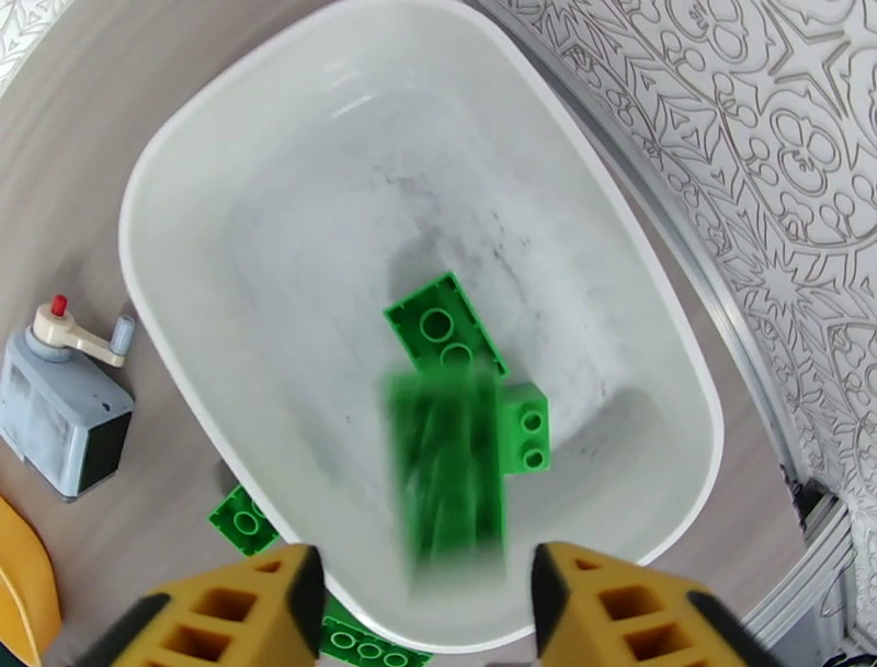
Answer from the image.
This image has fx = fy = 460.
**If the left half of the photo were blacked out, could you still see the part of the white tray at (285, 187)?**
no

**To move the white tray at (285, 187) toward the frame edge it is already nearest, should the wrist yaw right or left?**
right

